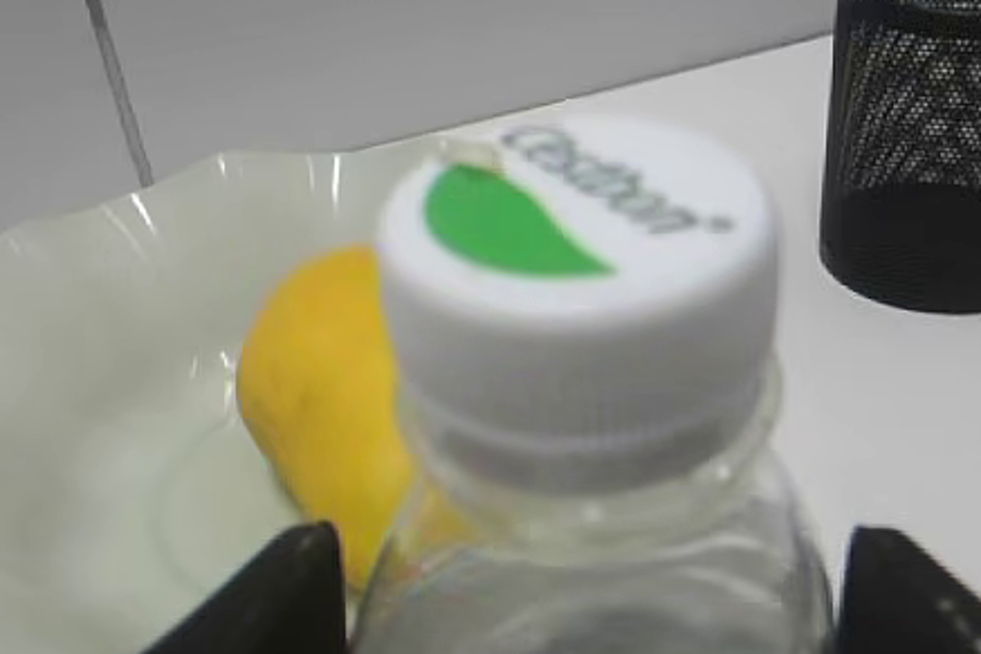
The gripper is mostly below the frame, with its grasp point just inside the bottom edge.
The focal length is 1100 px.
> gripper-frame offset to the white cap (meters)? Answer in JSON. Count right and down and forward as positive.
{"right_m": -0.002, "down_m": -0.051, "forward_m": -0.025}
